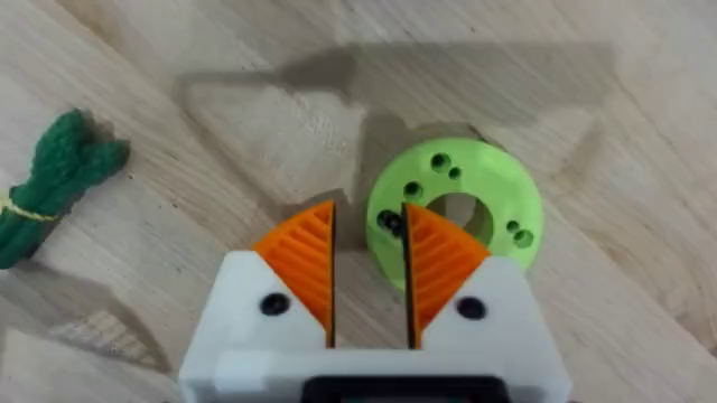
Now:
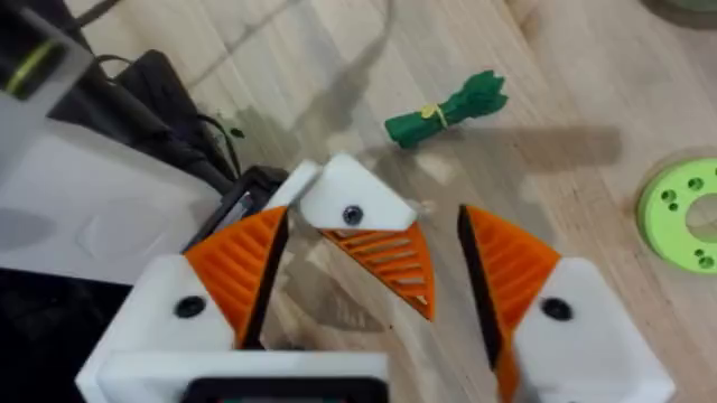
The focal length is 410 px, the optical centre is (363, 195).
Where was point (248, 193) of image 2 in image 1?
out of view
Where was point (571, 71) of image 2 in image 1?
[197, 72]
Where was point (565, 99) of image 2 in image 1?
[207, 116]
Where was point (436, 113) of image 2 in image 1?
[7, 210]
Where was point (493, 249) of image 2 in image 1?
on the gripper
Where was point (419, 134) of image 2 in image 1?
[10, 242]
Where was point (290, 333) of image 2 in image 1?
out of view
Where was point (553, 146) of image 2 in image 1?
[224, 188]
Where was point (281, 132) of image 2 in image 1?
out of view
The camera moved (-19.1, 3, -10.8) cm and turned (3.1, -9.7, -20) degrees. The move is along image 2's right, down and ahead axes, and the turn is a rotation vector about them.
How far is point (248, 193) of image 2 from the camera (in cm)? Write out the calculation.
Match in image 1: out of view, so can't triangulate
Depth ≈ 19.5 cm
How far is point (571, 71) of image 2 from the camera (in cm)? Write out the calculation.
Match in image 1: (197, 72)
Lens distortion: small
Corrected for the turn = (197, 72) rotated by (-3.1, 9.7, 20) degrees = (318, 65)
Disparity in x = 318 - 571 = -253 px
Pixels from centre = 318 - 363 = -45 px
Depth = (focal length × move right - pixels from centre × move ahead) / disparity = (410 × (-19.1) - (-45) × (-10.8)) / (-253) = (-7831 - 486) / (-253) = -8317 / (-253) = 32.9 cm
